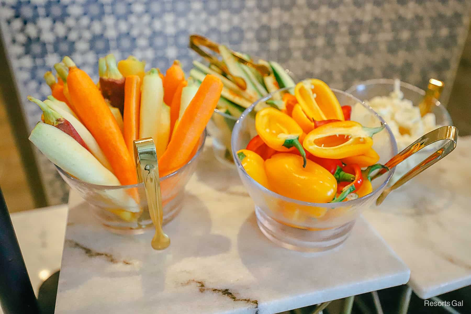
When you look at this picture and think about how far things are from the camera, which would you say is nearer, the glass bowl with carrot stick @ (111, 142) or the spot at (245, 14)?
The glass bowl with carrot stick @ (111, 142)
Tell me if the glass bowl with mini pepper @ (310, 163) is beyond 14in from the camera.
Yes
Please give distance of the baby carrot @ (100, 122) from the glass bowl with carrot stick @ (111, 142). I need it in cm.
Approx. 2.0cm
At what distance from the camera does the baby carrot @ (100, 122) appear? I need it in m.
Approx. 0.457m
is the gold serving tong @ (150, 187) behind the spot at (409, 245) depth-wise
No
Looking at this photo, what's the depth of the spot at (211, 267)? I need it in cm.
Approx. 47.2cm
